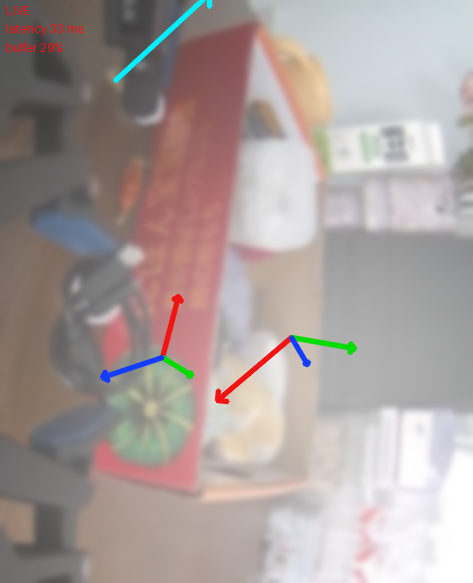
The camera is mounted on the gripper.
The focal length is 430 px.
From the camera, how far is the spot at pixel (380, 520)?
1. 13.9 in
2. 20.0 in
2
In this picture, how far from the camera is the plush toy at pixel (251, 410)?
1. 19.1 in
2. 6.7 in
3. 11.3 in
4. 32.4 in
3
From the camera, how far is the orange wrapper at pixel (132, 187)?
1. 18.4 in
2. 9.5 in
2
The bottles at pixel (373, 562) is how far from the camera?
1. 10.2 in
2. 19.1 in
2
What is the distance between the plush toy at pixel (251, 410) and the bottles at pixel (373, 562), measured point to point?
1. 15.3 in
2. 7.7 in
1
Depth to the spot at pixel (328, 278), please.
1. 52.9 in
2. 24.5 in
2
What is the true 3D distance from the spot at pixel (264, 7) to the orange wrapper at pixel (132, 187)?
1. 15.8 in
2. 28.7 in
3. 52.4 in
3
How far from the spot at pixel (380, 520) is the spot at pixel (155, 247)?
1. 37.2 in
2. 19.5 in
2
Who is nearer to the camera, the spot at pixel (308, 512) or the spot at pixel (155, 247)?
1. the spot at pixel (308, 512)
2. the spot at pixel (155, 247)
2
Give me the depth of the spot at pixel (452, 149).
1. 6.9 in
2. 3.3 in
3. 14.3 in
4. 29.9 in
4
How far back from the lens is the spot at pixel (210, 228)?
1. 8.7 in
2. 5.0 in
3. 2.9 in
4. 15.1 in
1
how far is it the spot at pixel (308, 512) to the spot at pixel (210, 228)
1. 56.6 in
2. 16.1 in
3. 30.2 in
2
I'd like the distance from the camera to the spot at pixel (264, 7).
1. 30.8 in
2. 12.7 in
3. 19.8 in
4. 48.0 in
4
